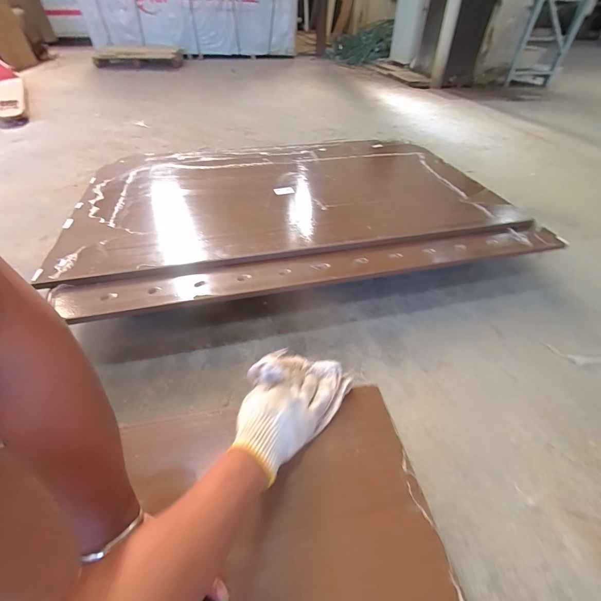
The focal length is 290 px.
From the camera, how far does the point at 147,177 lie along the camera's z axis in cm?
101.8

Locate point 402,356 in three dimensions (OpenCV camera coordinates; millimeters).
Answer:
(245, 136, 709)

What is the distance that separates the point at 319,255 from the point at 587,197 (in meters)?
1.32

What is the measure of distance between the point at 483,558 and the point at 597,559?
0.566ft

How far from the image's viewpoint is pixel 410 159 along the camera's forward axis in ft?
3.92

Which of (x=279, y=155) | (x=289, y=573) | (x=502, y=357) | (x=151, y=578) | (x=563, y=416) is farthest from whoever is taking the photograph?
(x=279, y=155)

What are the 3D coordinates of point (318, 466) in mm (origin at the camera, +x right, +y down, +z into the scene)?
(25, 236, 419)

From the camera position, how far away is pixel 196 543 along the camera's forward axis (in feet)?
0.85

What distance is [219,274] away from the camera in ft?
2.32

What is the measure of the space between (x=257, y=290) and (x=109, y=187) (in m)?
0.68

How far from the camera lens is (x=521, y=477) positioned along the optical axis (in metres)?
0.53

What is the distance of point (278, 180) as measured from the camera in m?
1.00

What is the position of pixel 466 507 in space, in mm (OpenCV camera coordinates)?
(282, 352, 501)

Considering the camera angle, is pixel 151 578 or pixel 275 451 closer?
pixel 151 578

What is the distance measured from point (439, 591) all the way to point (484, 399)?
1.335 ft

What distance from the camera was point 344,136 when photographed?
1.90 metres

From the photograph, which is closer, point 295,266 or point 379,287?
point 295,266

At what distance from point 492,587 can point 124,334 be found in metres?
0.85

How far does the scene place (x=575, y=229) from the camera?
3.721ft

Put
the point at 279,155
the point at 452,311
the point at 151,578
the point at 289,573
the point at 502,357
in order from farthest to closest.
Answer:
1. the point at 279,155
2. the point at 452,311
3. the point at 502,357
4. the point at 289,573
5. the point at 151,578

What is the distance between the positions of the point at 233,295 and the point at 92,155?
141.3cm

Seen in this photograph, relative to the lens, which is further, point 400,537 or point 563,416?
point 563,416

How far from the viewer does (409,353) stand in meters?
0.71
